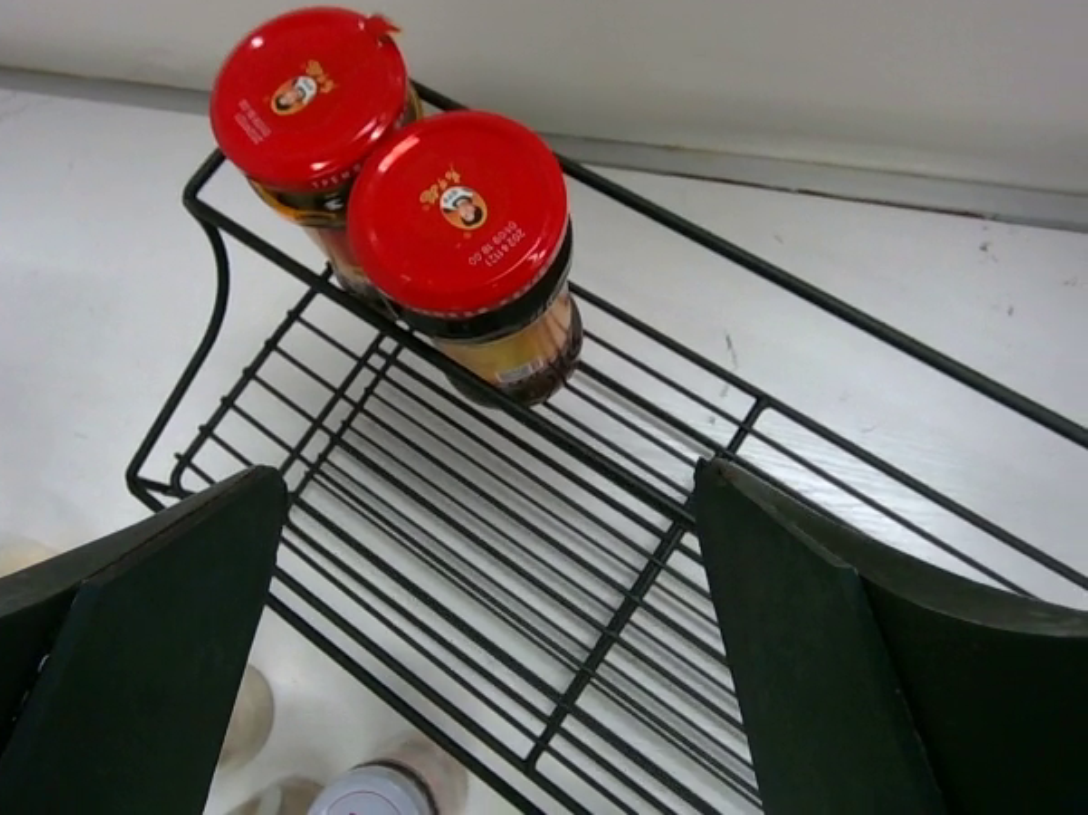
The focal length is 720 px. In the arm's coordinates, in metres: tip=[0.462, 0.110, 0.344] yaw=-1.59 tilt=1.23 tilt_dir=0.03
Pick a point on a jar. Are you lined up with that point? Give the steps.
Jar: pixel (458, 209)
Going straight down, the gripper lands at: (572, 590)
Error right in the image: about -0.014 m
Error up in the image: about 0.088 m
Image right, in the arm's axes = (cos(yaw), sin(yaw)) = (cos(-1.59), sin(-1.59)) = (-0.019, -1.000)
Image up, in the arm's axes = (-sin(yaw), cos(yaw)) = (1.000, -0.019)
Move = error right * image right + error up * image up = -0.014 * (-0.019, -1.000) + 0.088 * (1.000, -0.019) = (0.088, 0.012) m
Goal = tip + move = (0.462, 0.110) + (0.088, 0.012) = (0.550, 0.122) m
Distance to move = sqrt(0.088^2 + 0.012^2) = 0.089 m
Lined up (within 0.02 m)? 0.089 >= 0.02, so no
